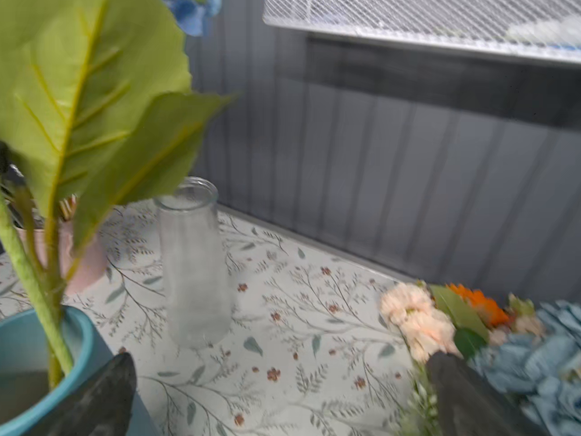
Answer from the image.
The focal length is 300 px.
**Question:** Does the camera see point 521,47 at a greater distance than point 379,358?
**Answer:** no

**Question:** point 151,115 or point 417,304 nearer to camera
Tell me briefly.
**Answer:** Point 151,115.

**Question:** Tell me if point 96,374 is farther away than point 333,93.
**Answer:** no

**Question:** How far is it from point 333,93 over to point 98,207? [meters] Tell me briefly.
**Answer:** Straight line: 0.392 metres.

